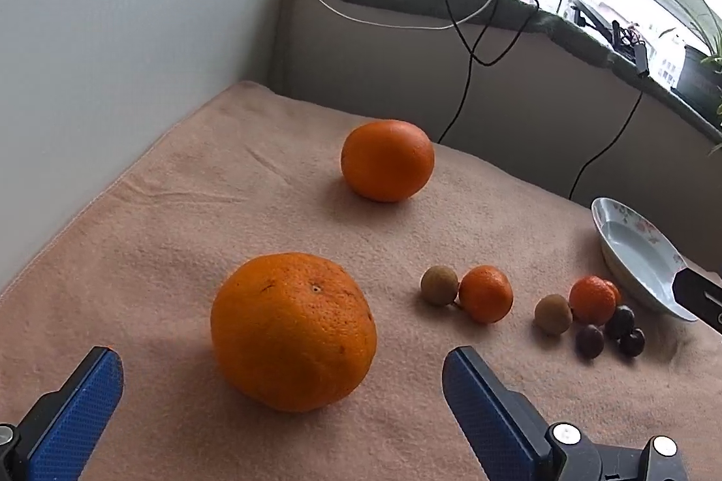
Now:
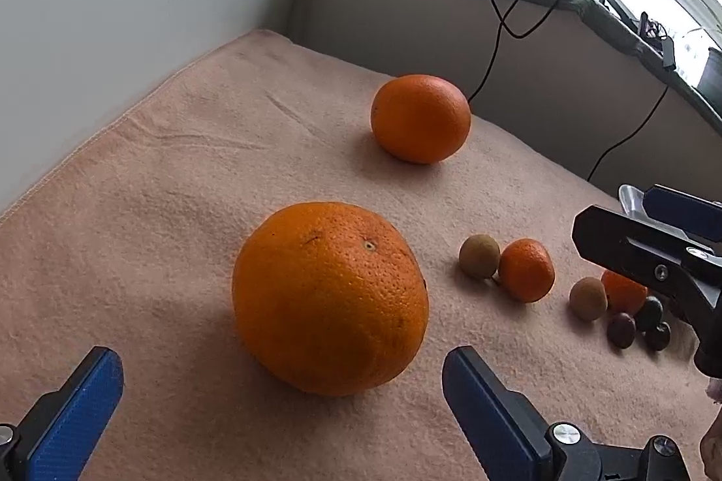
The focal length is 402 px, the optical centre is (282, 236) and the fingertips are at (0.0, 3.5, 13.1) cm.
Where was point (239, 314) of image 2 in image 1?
[217, 348]
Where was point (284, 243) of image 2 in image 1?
[245, 291]
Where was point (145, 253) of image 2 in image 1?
[142, 300]
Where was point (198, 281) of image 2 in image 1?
[187, 322]
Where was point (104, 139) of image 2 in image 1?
[103, 202]
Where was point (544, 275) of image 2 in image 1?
[501, 297]
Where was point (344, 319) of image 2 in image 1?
[292, 350]
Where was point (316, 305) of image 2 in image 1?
[271, 339]
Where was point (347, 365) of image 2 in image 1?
[300, 387]
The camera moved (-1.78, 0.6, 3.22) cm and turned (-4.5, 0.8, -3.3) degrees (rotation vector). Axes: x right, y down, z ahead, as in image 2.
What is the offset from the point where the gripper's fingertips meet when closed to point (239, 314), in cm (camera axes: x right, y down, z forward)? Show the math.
In image 1: (217, 348)
Lens distortion: too large to triangulate
Depth ≈ 12.7 cm
Right of the camera = (x - centre x) · depth / focal length = (239 - 282) · 12.7 / 402 = -1.4 cm
Down from the camera = (y - centre y) · depth / focal length = (314 - 236) · 12.7 / 402 = 2.5 cm
From the fingertips = (right, down, depth) - fingertips = (-1.4, 2.5, 12.7) - (0.0, 3.5, 13.1) = (-1.4, -1.0, -0.4) cm
Between the fingers? maybe
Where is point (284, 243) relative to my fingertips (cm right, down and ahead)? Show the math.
In image 1: (245, 291)
Lens distortion: small
With the camera's turn undone = (245, 291) rotated by (4.5, -0.8, 3.3) degrees = (237, 257)
Parallax in x = 237 - 284 = -47 px
Pixels from centre = 237 - 282 = -45 px
Depth = (focal length · move right - pixels from centre · move ahead) / parallax = (402 · (-1.78) - (-45) · 3.22) / (-47) = (-715.56 - (-144.9)) / (-47) = -570.66 / (-47) = 12.1 cm
Right of the camera = (x - centre x) · depth / focal length = (284 - 282) · 12.1 / 402 = 0.1 cm
Down from the camera = (y - centre y) · depth / focal length = (243 - 236) · 12.1 / 402 = 0.2 cm
From the fingertips = (right, down, depth) - fingertips = (0.1, 0.2, 12.1) - (0.0, 3.5, 13.1) = (0.1, -3.3, -1.0) cm
Between the fingers? no
